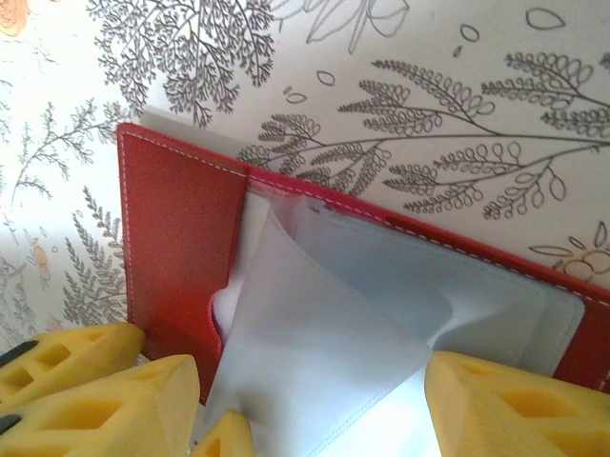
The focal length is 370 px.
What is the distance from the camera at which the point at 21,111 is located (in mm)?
178

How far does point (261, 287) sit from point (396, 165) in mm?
52

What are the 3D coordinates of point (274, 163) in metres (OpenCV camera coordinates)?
(-0.010, -0.019, 0.111)

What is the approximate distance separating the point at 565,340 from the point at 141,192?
136 millimetres

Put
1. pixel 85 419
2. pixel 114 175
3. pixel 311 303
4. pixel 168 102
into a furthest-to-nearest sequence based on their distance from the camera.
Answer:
pixel 114 175 → pixel 168 102 → pixel 311 303 → pixel 85 419

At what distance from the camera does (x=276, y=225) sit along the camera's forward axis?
4.08 inches

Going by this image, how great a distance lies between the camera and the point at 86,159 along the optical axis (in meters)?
0.160

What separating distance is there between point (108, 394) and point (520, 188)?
94 mm

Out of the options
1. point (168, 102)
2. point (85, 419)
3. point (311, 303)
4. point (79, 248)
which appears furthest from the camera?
point (79, 248)

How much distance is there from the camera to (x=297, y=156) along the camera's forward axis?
0.347 feet

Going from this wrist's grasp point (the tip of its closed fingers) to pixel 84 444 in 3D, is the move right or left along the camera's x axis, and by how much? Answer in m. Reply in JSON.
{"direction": "left", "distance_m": 0.035}

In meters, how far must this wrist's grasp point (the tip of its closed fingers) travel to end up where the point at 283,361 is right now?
0.022

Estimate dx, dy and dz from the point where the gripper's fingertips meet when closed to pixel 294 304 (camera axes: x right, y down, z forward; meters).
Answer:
(-0.005, -0.014, 0.011)

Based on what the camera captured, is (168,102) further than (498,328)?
Yes

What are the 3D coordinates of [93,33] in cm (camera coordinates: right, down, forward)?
(-8.0, -7.3, 13.7)

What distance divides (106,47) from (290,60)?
8.2 cm

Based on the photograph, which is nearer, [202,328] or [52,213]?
[202,328]

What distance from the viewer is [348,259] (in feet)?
0.324

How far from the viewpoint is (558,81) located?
0.072 m

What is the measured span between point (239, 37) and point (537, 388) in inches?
4.41

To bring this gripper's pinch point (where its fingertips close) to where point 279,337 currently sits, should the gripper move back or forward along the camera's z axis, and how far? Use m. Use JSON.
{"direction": "forward", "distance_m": 0.018}

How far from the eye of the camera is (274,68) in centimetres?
10.3

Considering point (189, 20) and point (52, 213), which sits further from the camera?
point (52, 213)

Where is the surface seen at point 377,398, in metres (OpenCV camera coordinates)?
(0.020, 0.048, 0.104)

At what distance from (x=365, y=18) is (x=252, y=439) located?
127 millimetres

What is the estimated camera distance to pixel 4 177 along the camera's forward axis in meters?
0.205

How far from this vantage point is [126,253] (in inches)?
6.14
